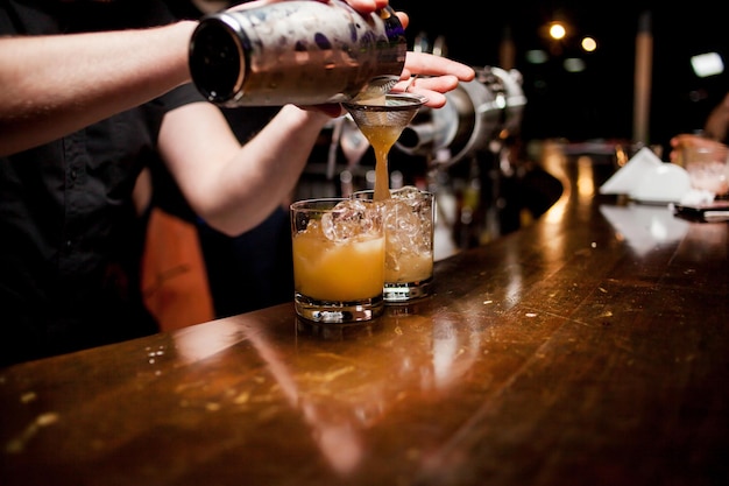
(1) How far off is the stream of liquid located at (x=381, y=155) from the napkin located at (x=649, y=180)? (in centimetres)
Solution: 63.8 cm.
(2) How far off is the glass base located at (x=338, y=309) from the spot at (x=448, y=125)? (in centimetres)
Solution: 42.1 cm.
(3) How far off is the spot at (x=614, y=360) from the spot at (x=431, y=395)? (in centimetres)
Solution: 15.3 cm.
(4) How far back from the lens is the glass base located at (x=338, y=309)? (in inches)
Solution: 33.9 in.
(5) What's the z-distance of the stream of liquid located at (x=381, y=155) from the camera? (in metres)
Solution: 0.924 m.
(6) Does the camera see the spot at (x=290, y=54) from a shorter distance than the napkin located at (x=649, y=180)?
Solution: Yes.
